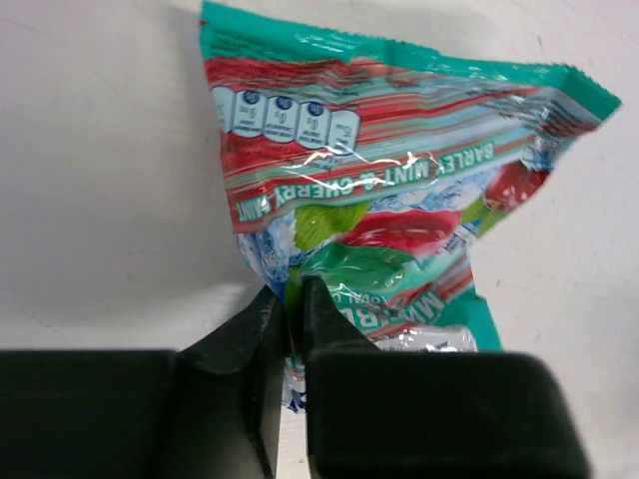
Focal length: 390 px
further back: point 229,267 or point 345,156 ... point 229,267
true distance point 260,51 to point 345,156 (cm) ... 4
depth to point 394,46 (cm) ... 11
distance camera to point 260,51 (cm) ... 10
point 95,338 range from camera (cm) ... 14
viewer distance to point 457,442 (cm) ... 3
point 123,63 depth estimate (cm) ... 11
